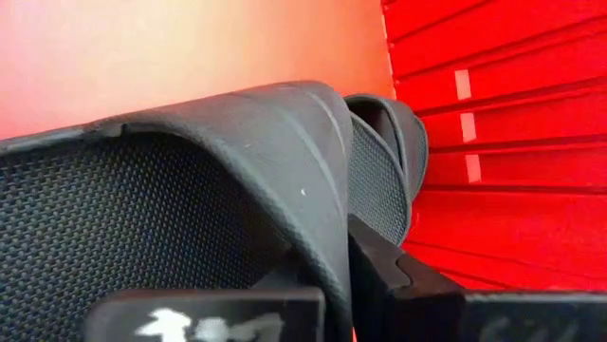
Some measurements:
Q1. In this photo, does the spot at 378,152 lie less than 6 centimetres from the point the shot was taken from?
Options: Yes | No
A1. No

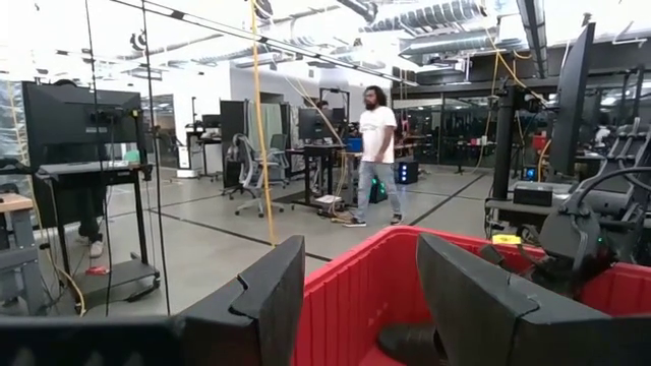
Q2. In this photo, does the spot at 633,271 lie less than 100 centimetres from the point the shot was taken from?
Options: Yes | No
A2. Yes

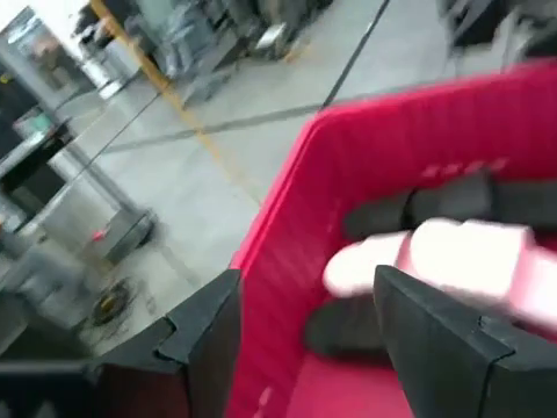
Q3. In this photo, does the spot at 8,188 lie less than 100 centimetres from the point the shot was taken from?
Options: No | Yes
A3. No

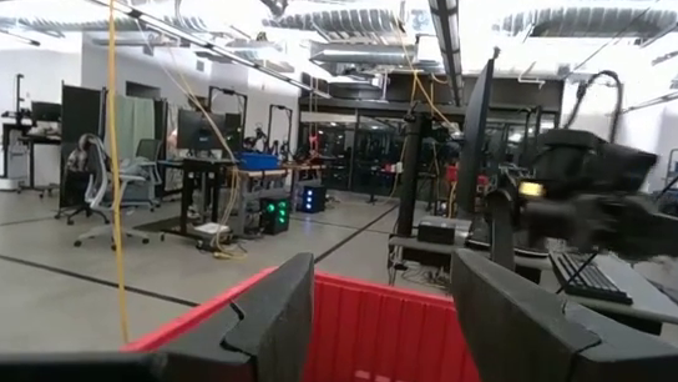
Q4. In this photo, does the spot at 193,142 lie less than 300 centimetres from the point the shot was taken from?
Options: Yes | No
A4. No

